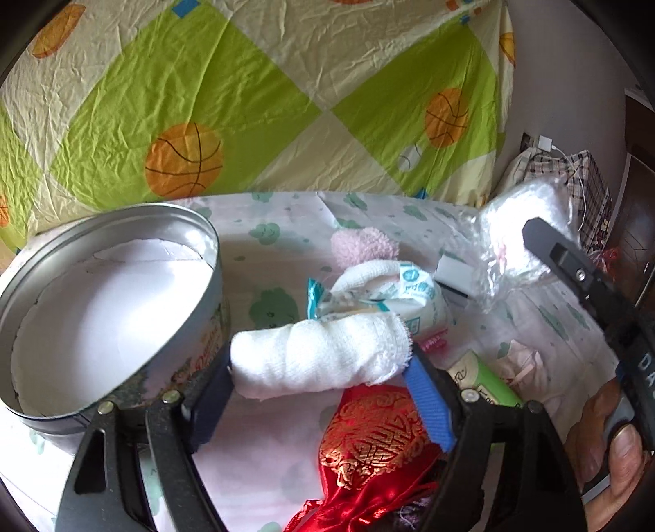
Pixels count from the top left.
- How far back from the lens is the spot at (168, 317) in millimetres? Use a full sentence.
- The image puts the spot at (168, 317) at a depth of 190 mm.
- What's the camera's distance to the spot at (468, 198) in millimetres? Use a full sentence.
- From where the picture was taken, the spot at (468, 198) is about 575 mm away.
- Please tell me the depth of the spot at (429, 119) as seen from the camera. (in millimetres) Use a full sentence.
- From the viewpoint of this photo, the spot at (429, 119) is 430 mm away.
